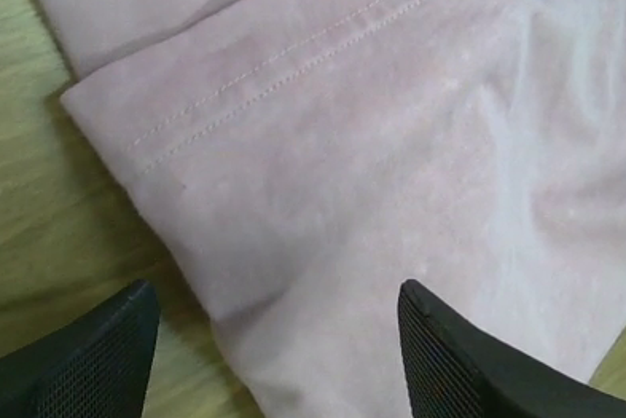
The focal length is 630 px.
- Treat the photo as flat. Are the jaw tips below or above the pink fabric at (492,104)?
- In the photo, the jaw tips are below the pink fabric at (492,104).
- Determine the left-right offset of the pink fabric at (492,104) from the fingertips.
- 6.6 centimetres to the right or so.
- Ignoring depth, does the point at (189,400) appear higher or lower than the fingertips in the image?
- In the image, the point at (189,400) appears lower than the fingertips.
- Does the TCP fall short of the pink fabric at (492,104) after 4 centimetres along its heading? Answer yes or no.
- Yes
